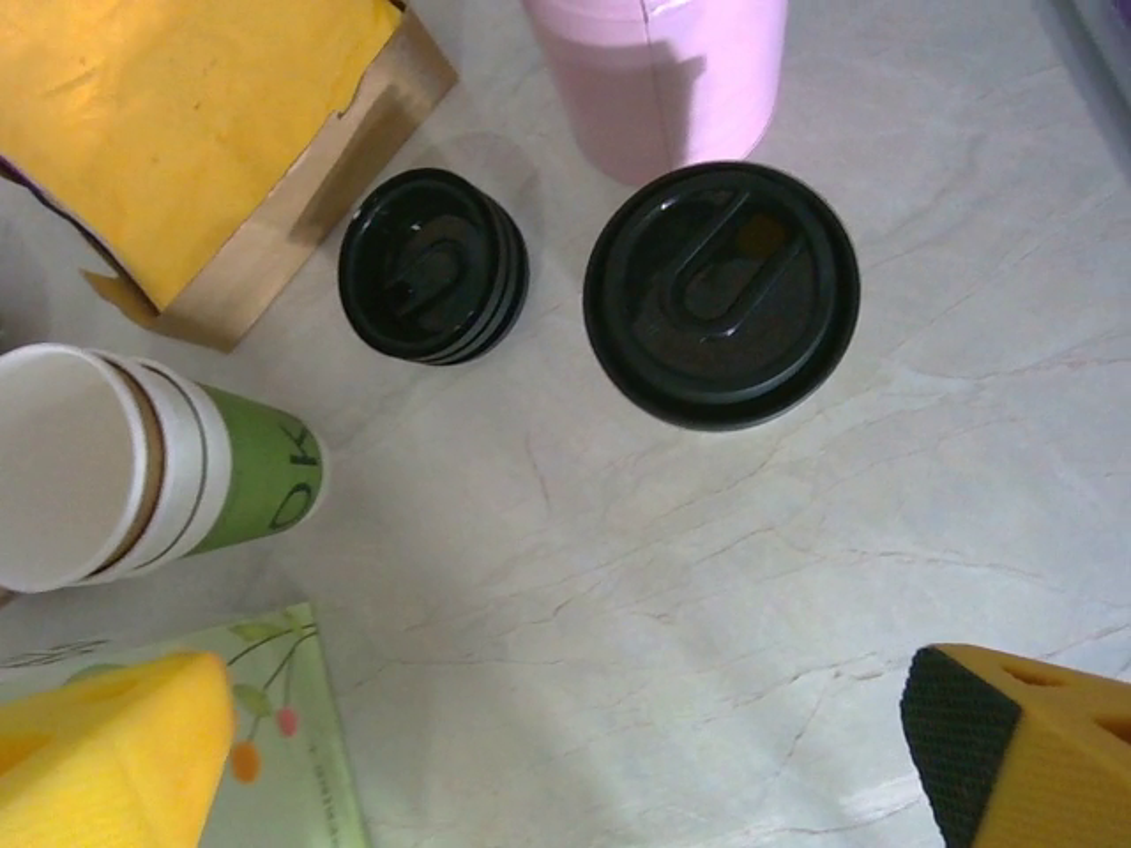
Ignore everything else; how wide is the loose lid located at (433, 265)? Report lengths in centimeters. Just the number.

9.4

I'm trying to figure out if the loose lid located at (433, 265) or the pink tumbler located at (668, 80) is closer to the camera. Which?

pink tumbler

